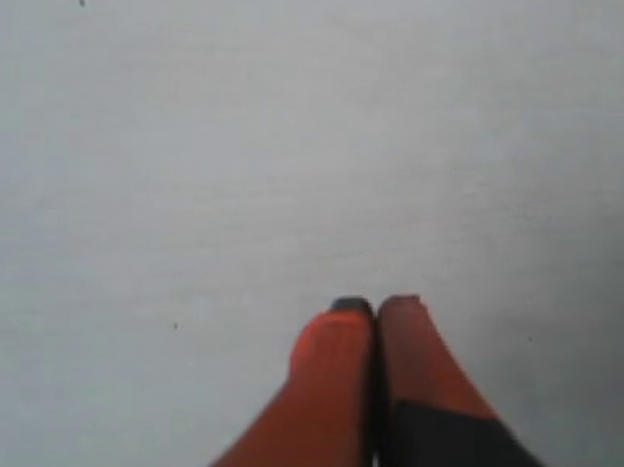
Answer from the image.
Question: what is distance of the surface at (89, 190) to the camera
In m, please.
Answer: 0.259 m or so.

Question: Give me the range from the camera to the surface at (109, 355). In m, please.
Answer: Depth: 0.258 m.

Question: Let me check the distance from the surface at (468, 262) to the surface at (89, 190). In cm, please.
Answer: Somewhere around 13.4 cm.

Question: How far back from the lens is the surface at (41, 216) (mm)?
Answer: Maybe 255 mm.

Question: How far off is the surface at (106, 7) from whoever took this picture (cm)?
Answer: It's roughly 26.3 cm from the lens.

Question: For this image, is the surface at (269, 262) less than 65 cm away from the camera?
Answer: Yes.

